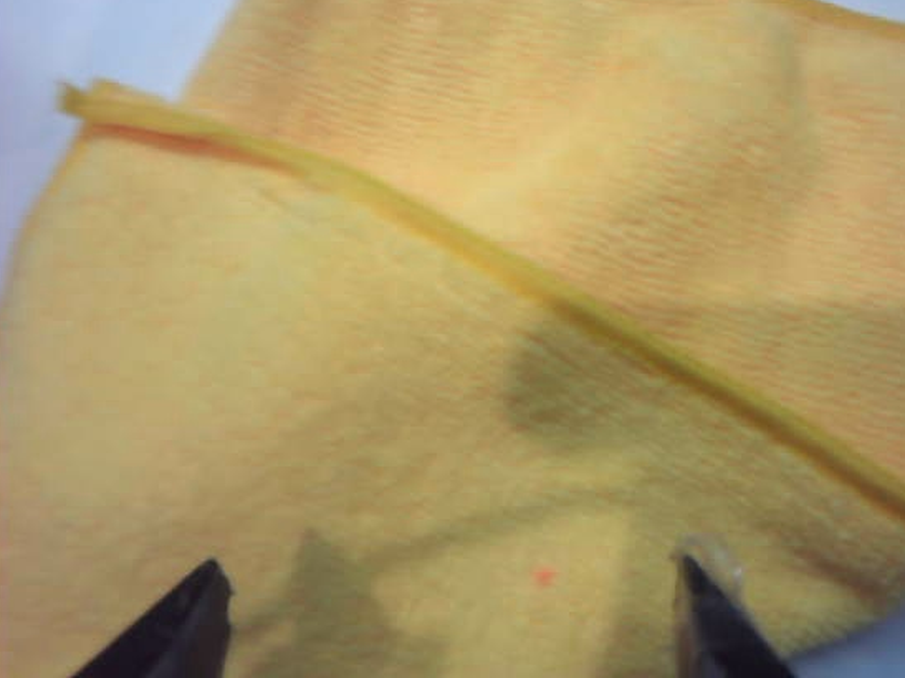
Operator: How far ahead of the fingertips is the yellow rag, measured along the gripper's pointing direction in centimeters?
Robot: ~4.4 centimeters
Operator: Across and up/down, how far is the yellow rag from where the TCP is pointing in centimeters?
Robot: right: 0.5 centimeters, up: 1.8 centimeters
